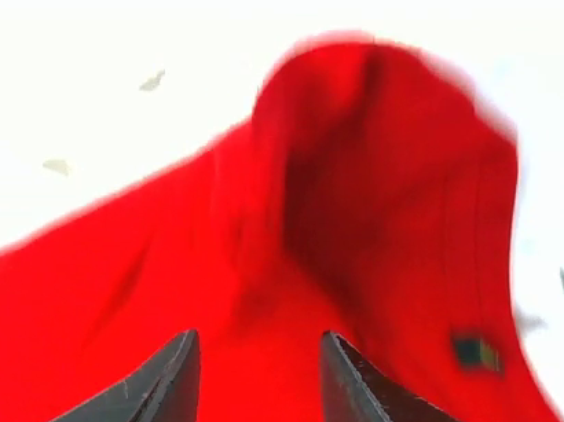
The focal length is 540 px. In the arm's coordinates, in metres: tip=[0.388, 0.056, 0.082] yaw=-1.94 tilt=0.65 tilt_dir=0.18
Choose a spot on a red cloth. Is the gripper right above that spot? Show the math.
Red cloth: at (351, 209)
Going straight down, the gripper lands at: (322, 276)
Offset right in the image ≈ 0.011 m
Offset up in the image ≈ 0.028 m
Image right, in the arm's axes = (cos(yaw), sin(yaw)) = (cos(-1.94), sin(-1.94)) = (-0.361, -0.933)
Image up, in the arm's axes = (-sin(yaw), cos(yaw)) = (0.933, -0.361)
Move = offset right × image right + offset up × image up = 0.011 × (-0.361, -0.933) + 0.028 × (0.933, -0.361) = (0.022, -0.020) m
New position = tip + move = (0.388, 0.056) + (0.022, -0.020) = (0.410, 0.036) m
Length of the move = √(0.022² + (-0.020)²) = 0.030 m
Lined up (within 0.02 m)? 0.030 ≥ 0.02, so no
